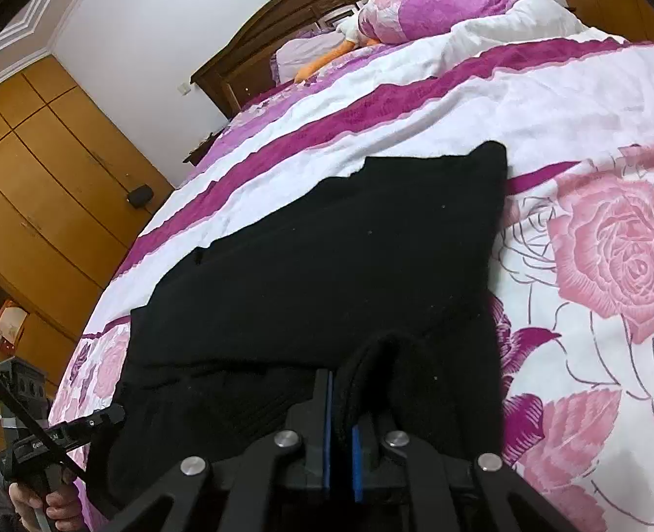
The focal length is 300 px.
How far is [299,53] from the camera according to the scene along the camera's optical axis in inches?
54.76

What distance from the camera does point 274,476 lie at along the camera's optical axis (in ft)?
0.19

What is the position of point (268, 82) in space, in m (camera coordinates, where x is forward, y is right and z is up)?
(1.613, -0.366, 1.172)

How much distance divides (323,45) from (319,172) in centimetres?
149.7

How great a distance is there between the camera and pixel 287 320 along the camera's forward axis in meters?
0.17

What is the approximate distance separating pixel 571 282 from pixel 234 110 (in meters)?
2.08

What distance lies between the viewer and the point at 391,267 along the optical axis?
0.15m

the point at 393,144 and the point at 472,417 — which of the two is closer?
the point at 472,417

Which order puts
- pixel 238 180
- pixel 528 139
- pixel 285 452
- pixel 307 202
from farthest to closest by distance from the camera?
pixel 238 180
pixel 307 202
pixel 528 139
pixel 285 452

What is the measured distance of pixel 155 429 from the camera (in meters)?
0.19

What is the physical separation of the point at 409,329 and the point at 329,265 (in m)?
0.07

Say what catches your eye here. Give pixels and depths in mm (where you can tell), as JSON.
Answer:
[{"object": "black garment", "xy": [327, 252], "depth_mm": 185}, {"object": "dark wooden headboard", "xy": [269, 47]}, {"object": "wooden wardrobe", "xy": [30, 188]}]

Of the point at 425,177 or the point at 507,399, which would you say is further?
the point at 425,177

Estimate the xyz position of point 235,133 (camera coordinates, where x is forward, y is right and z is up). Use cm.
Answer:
(120.8, -40.8, 60.4)

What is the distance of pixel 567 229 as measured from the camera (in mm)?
121

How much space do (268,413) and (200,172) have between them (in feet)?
3.48

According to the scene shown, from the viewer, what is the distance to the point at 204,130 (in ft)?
6.70

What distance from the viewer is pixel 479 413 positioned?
0.319 ft
